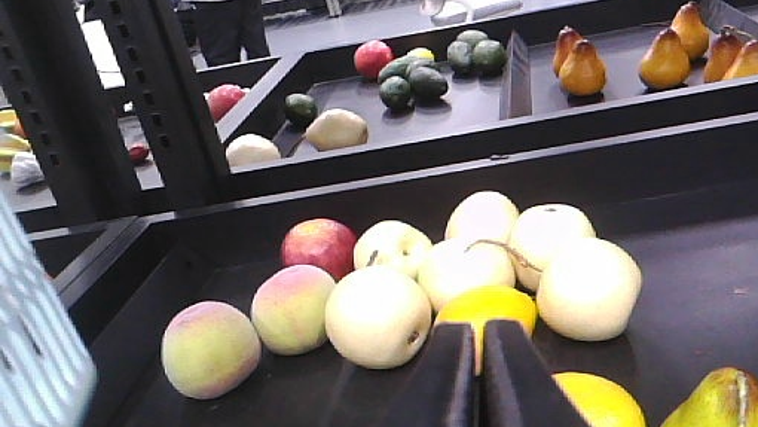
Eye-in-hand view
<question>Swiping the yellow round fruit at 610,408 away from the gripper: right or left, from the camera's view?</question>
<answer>right</answer>
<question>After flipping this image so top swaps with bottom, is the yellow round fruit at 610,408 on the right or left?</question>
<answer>right</answer>
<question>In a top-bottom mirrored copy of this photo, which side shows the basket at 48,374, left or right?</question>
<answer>left</answer>
